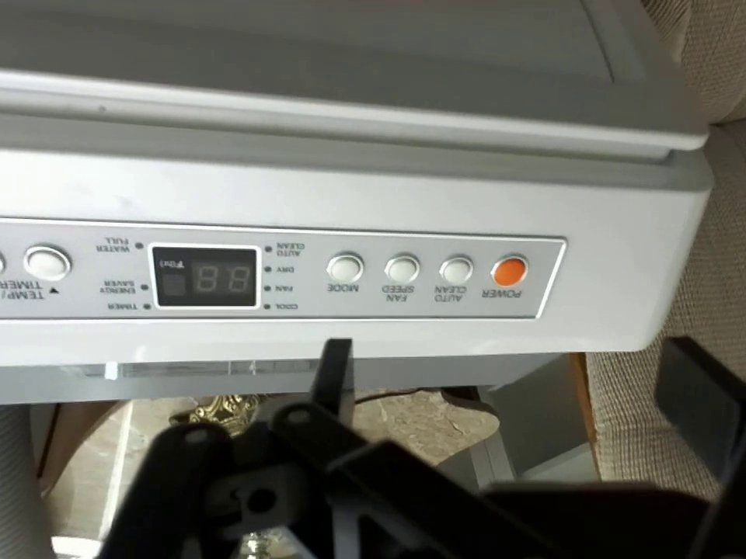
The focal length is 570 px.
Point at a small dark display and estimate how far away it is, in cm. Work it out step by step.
Pixel: (206, 276)
Edges: (155, 276), (256, 276)
Size in pixels = 256 - 155 = 101 px
Actual size ≈ 3.9 cm
Distance = focal length * actual size / size in pixels = 570 * 3.9 / 101 = 22.0 cm
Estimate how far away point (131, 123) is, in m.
0.207
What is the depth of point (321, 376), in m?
0.133
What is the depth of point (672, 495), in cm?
9.5
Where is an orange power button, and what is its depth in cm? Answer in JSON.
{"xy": [510, 269], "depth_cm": 26.4}
